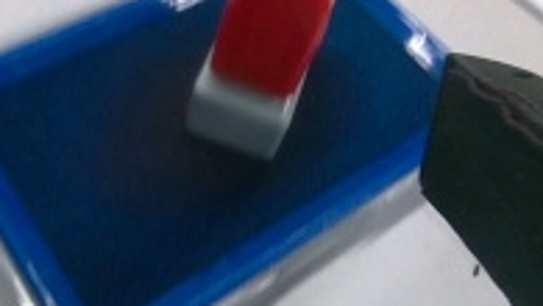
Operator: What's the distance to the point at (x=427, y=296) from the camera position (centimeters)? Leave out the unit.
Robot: 16.1
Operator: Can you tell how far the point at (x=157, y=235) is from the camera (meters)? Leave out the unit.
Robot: 0.134
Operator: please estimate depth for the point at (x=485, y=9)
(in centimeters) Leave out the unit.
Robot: 22.2
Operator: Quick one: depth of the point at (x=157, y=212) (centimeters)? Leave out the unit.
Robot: 13.7
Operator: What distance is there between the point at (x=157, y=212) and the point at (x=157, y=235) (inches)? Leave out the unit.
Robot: 0.2
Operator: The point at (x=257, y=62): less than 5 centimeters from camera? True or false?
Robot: False
